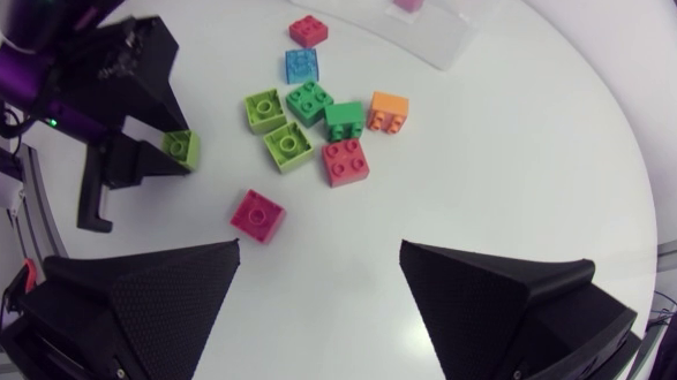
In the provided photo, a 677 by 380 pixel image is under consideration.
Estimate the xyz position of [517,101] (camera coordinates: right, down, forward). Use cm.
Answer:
(23.1, -10.9, 26.6)

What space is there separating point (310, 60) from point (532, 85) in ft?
1.018

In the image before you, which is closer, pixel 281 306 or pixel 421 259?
pixel 421 259

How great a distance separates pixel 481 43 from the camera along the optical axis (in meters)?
0.288

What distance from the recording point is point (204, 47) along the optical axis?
0.257 metres

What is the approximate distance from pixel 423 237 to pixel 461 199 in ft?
0.176

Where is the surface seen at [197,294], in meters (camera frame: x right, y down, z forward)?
(-0.043, 0.033, 0.068)

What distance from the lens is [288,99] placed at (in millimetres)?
221

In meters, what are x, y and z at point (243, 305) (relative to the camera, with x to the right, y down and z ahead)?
(-0.077, 0.097, 0.192)

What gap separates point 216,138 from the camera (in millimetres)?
227

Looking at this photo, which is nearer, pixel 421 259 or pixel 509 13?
pixel 421 259

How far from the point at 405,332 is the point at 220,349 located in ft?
0.520

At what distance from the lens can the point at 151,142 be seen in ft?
0.729

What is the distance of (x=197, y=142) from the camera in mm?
212

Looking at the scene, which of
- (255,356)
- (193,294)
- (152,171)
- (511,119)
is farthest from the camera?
(511,119)

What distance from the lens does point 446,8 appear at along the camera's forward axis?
7.29 inches

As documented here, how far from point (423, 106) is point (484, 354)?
243 millimetres

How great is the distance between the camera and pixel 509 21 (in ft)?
1.041

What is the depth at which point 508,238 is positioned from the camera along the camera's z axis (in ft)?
0.724

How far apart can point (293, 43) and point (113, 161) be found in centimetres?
22.8

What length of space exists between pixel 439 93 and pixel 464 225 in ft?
0.460

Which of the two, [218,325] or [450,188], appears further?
[450,188]

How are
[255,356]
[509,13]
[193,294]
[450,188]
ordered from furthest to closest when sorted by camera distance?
[509,13] > [450,188] > [255,356] > [193,294]
